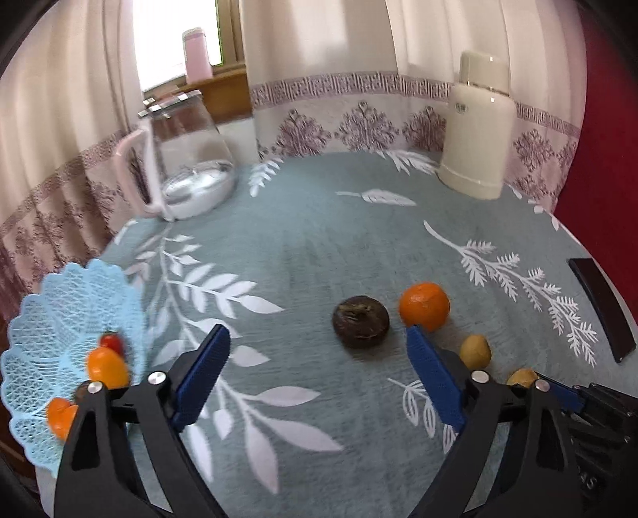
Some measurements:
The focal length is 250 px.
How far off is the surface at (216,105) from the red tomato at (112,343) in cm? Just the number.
53
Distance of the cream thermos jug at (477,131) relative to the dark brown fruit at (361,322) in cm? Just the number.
34
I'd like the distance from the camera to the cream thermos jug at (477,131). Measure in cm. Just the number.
27
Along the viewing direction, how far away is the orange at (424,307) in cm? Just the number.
16
